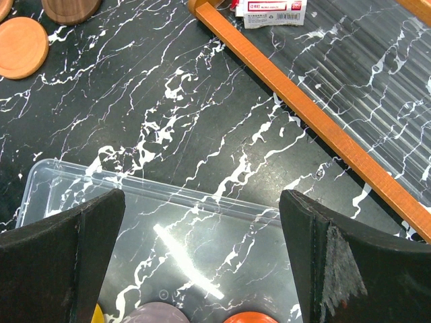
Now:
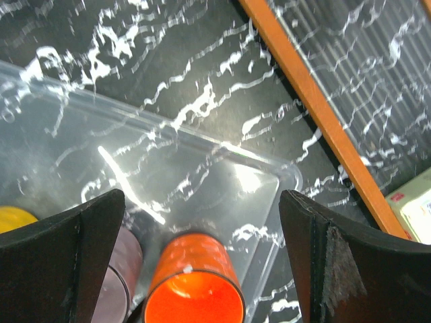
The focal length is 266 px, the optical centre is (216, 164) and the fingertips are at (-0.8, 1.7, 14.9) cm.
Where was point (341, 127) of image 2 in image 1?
[392, 177]
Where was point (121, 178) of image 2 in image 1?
[170, 255]
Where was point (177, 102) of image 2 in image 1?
[216, 175]
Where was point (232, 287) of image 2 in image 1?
out of view
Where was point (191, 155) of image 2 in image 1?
[235, 225]
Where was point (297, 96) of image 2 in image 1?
[334, 152]
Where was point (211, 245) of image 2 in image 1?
out of view
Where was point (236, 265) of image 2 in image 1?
out of view
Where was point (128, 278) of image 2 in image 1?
out of view
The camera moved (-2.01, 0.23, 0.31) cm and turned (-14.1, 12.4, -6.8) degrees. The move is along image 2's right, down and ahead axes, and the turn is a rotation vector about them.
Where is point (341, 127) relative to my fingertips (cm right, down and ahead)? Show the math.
In image 1: (392, 177)
Lens distortion: small
With the camera's turn undone = (392, 177) rotated by (14.1, -12.4, 6.8) degrees = (321, 129)
Parallax in x = 321 - 341 = -20 px
Pixels from centre = 321 - 216 = 105 px
Depth = (focal length * move right - pixels from centre * move ahead) / parallax = (266 * (-2.01) - 105 * 0.31) / (-20) = (-534.66 - 32.55) / (-20) = -567.21 / (-20) = 28.4 cm
Right of the camera ≈ 13.5 cm
Down from the camera ≈ -3.9 cm
Offset = (right, down, depth) - fingertips = (13.5, -3.9, 28.4) - (-0.8, 1.7, 14.9) = (14.3, -5.6, 13.5) cm
Between the fingers? no
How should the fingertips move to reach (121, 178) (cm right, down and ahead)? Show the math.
In image 1: (170, 255)
Lens distortion: small
With the camera's turn undone = (170, 255) rotated by (14.1, -12.4, 6.8) degrees = (104, 180)
Parallax in x = 104 - 121 = -17 px
Pixels from centre = 104 - 216 = -112 px
Depth = (focal length * move right - pixels from centre * move ahead) / parallax = (266 * (-2.01) - (-112) * 0.31) / (-17) = (-534.66 - (-34.72)) / (-17) = -499.94 / (-17) = 29.4 cm
Right of the camera = (x - centre x) * depth / focal length = (121 - 216) * 29.4 / 266 = -10.5 cm
Down from the camera = (y - centre y) * depth / focal length = (178 - 164) * 29.4 / 266 = 1.5 cm
Offset = (right, down, depth) - fingertips = (-10.5, 1.5, 29.4) - (-0.8, 1.7, 14.9) = (-9.7, -0.2, 14.5) cm
Between the fingers? no
